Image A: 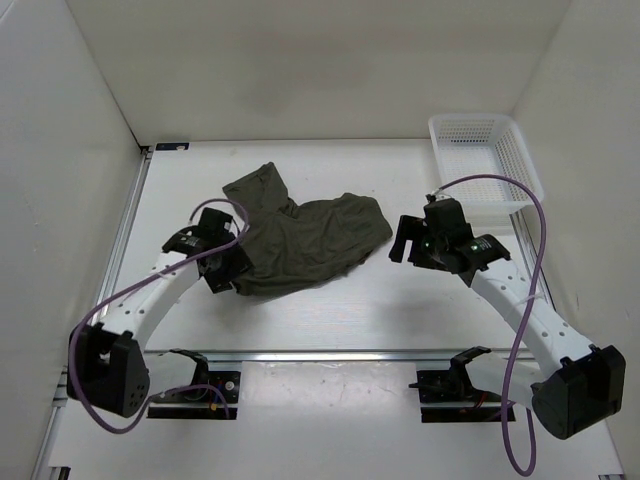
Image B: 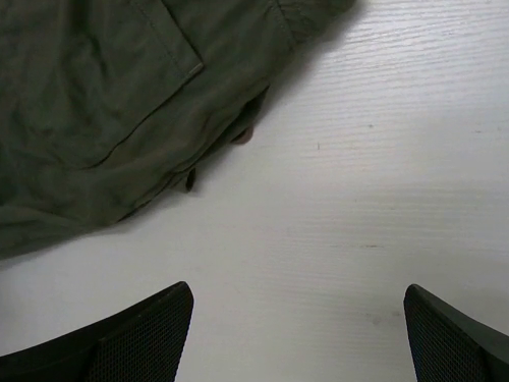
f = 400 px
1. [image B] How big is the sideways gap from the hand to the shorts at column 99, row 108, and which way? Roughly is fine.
147 mm left.
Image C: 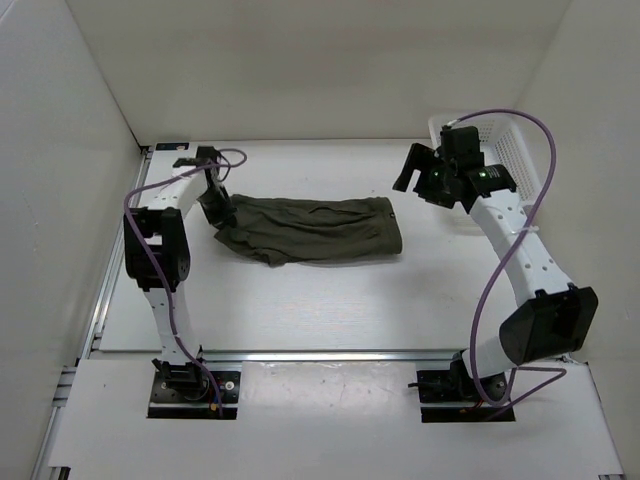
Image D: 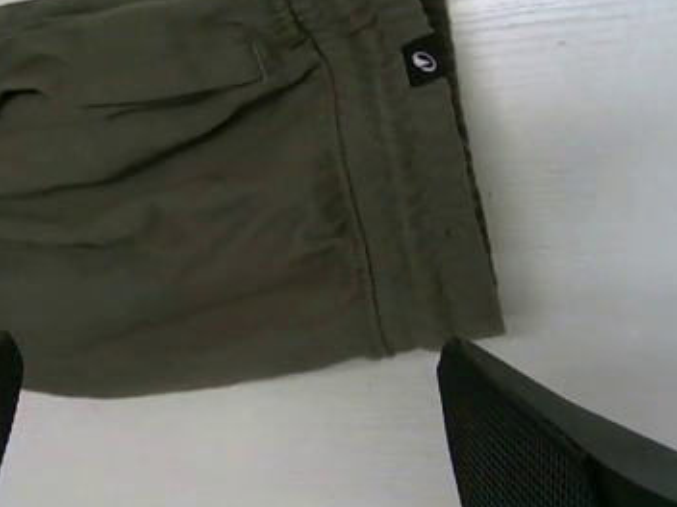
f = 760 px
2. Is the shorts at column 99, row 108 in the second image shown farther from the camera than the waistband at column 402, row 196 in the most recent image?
No.
